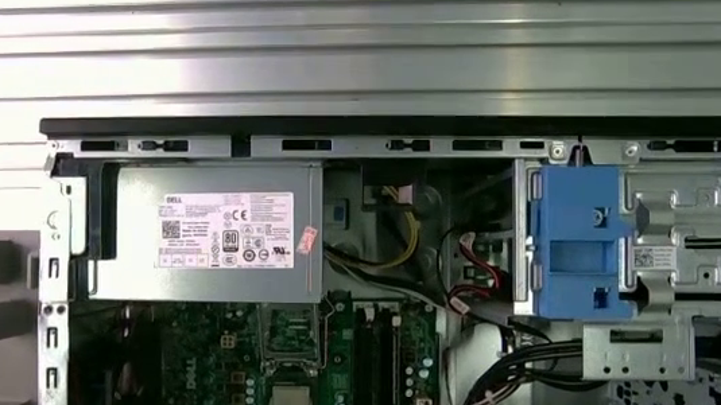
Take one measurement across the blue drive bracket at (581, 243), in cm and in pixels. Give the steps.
Physical span ≈ 8.1 cm
Opposite edges: (580, 166), (583, 318)
Apparent span = √((583 − 580)² + (318 − 166)²) = 152 px
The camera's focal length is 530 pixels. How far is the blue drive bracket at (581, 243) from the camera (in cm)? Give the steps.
Depth = focal length × physical span ÷ apparent span = 530 × 8.1 ÷ 152 = 28.2 cm
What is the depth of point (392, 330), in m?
0.433
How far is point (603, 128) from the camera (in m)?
0.282
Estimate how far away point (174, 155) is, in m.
0.293
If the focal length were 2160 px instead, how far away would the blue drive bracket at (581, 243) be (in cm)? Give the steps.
Depth = focal length × physical span ÷ apparent span = 2160 × 8.1 ÷ 152 = 115.1 cm
